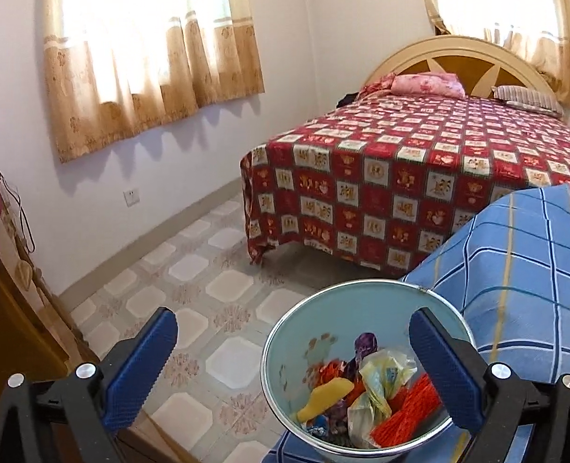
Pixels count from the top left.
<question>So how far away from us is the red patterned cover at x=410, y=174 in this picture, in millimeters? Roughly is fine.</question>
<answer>758</answer>
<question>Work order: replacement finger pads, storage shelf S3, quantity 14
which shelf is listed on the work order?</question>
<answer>The work order lists shelf S3.</answer>
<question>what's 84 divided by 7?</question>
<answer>it's 12</answer>
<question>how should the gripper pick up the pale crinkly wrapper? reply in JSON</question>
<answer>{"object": "pale crinkly wrapper", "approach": "from above", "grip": "gentle pinch", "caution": "it may slip or drag nearby items along"}</answer>
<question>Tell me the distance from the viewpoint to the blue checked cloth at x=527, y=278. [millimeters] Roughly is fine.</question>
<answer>269</answer>
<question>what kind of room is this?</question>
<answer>a bedroom with a tiled floor</answer>
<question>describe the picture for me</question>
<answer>A gripper's two dark blue padded fingers point toward a round container of colourful crumpled items on checked cloth, with a large covered piece of furniture, curtains and pale walls behind.</answer>
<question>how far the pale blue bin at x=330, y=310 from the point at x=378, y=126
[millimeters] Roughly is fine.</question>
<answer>934</answer>
